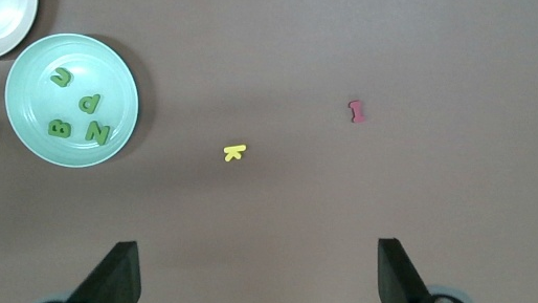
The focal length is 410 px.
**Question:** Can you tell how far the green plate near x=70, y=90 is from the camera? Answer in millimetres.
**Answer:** About 608 mm.

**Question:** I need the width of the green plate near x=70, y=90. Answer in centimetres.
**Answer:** 20 cm

